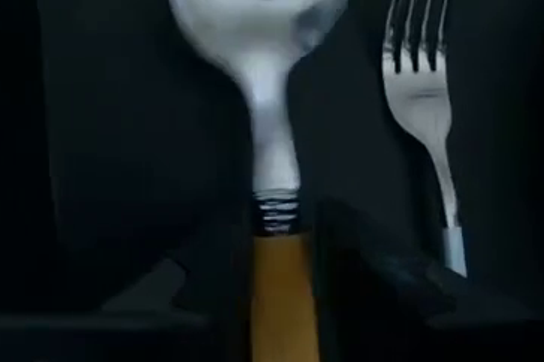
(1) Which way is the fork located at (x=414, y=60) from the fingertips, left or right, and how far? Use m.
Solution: 0.041 to the right
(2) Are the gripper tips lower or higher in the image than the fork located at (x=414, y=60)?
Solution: lower
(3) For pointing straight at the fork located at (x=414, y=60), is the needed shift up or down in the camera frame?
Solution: up
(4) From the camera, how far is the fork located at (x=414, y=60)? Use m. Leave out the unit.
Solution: 0.146
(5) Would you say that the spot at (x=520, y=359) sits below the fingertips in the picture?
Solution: yes
